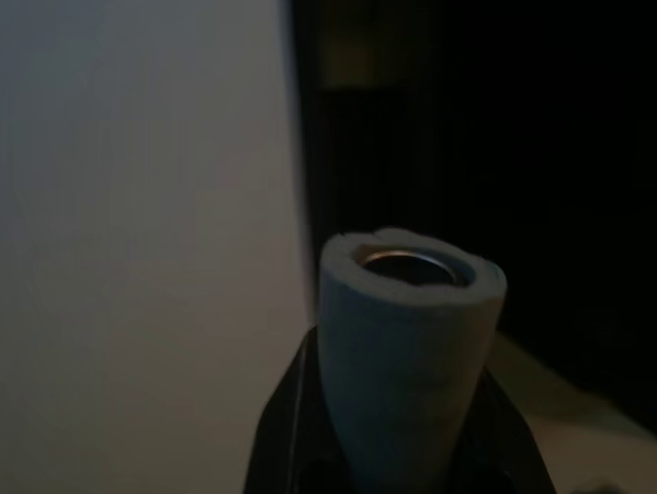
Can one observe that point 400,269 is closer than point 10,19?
Yes

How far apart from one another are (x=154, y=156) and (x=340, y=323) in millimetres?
352

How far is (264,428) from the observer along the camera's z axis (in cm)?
6.7

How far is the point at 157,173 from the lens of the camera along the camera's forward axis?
375mm

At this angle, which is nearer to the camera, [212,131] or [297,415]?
[297,415]

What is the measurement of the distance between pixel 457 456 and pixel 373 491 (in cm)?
1.4

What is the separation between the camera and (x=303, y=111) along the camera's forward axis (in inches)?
15.58

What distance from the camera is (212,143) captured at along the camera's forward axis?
0.38 metres

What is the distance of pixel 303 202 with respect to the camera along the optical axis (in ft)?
1.40

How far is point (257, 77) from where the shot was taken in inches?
14.70

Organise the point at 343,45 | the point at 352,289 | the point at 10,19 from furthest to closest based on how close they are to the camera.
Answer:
the point at 343,45
the point at 10,19
the point at 352,289

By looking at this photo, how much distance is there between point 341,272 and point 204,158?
1.142ft

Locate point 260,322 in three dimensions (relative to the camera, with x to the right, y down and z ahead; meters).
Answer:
(-0.070, 0.077, 0.456)

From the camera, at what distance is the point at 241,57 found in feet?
1.19

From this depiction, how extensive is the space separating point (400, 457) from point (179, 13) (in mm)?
368

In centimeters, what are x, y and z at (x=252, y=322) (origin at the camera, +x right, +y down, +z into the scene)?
(-7.7, 7.6, 45.3)

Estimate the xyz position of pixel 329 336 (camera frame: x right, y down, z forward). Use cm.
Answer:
(0.0, 1.3, 6.4)

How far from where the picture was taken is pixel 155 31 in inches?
13.23

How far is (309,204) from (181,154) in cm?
12.6

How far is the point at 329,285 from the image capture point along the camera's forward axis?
6.4cm

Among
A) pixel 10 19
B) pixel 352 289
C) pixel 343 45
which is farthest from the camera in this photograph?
pixel 343 45

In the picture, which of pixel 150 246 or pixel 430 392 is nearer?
pixel 430 392
